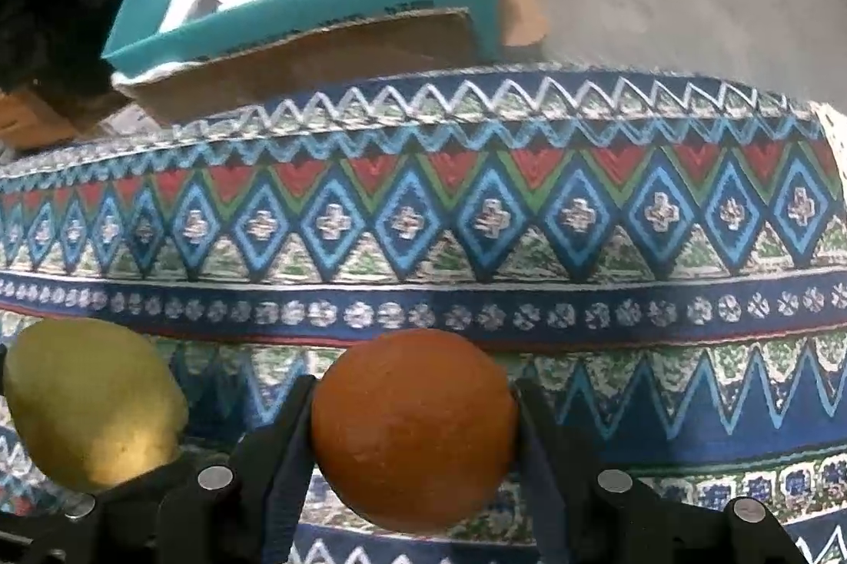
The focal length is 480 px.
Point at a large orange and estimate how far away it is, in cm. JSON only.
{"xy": [414, 424], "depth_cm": 8.8}
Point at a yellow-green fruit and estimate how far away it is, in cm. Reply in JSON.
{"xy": [94, 399], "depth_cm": 13.2}
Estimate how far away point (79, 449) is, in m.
0.125
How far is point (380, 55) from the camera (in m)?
0.375
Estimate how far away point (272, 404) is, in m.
0.198
